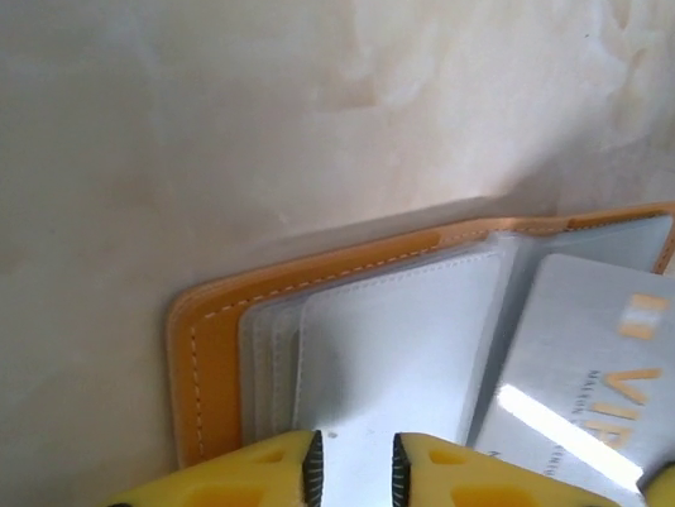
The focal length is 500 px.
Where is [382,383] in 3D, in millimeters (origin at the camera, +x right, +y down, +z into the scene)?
(9, 26, 98)

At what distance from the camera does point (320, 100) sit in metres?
0.08

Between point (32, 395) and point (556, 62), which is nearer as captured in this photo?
point (32, 395)

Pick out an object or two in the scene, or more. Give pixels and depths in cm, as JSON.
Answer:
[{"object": "silver credit card", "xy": [602, 371], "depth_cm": 11.6}]

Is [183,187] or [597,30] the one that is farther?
[597,30]

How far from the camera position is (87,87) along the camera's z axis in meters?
0.06

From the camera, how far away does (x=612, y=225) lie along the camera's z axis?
0.441ft

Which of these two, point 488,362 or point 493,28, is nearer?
point 493,28

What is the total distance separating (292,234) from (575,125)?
3.53 inches

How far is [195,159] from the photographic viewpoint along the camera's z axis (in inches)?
2.69

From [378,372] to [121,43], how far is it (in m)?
0.07

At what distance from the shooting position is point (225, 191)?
0.239 ft

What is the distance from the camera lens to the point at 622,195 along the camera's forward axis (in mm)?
169

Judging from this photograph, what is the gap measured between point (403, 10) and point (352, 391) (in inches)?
2.62

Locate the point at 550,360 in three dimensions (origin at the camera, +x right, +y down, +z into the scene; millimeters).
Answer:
(52, 26, 118)

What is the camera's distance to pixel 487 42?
0.10 m

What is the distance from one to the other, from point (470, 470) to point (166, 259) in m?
0.05

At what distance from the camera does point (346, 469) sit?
0.10 meters
